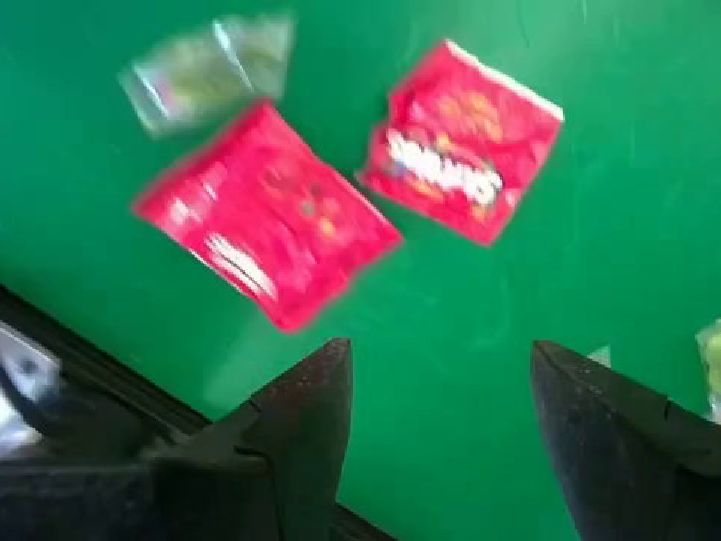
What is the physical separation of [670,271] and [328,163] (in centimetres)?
19.5

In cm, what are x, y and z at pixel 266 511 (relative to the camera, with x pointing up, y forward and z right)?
(-2.8, 5.6, -1.1)

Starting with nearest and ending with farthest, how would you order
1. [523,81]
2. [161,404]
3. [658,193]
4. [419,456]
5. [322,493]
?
[322,493] → [523,81] → [658,193] → [161,404] → [419,456]

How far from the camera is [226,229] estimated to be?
0.741ft

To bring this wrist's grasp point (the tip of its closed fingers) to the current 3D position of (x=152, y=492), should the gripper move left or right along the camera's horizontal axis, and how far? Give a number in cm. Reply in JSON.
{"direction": "left", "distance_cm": 3.4}

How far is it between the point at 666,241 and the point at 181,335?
262 millimetres

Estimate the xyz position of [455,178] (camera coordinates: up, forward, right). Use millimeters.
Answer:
(44, 228, 46)

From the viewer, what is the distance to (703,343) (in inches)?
10.64

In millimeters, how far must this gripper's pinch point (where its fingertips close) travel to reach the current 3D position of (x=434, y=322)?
155

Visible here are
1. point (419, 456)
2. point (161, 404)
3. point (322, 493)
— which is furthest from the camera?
point (419, 456)

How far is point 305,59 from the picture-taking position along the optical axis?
212mm

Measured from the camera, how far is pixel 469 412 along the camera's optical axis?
284mm

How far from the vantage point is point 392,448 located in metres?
0.292

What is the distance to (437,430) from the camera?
289 millimetres

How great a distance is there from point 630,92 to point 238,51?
0.179 m

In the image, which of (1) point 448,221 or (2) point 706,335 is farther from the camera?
(2) point 706,335

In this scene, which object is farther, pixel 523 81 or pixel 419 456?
pixel 419 456

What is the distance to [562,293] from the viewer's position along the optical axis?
0.258m

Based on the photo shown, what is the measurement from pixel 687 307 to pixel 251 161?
249mm

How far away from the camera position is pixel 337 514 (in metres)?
0.304

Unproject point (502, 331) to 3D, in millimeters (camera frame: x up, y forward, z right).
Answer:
(-34, 265, 79)

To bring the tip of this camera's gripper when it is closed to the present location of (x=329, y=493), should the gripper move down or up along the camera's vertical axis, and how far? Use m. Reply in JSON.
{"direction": "down", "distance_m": 0.019}

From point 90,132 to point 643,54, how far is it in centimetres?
25.2

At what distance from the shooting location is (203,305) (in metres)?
0.252

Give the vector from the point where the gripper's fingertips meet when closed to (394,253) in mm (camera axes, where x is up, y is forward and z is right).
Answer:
(29, 137, -1)

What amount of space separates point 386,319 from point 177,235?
11.0 centimetres

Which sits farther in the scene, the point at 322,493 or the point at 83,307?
the point at 83,307
